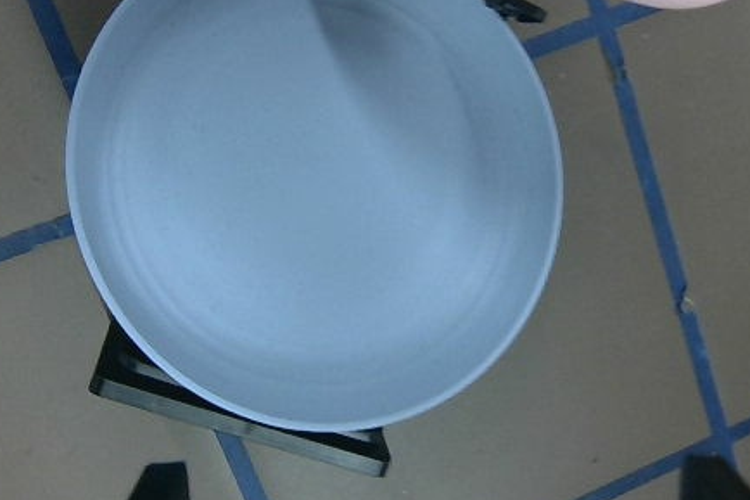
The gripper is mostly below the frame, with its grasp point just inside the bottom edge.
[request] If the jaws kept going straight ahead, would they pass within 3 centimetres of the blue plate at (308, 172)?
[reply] nope
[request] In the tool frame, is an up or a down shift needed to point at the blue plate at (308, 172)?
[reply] up
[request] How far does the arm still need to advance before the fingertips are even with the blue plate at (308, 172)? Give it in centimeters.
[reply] 19.1
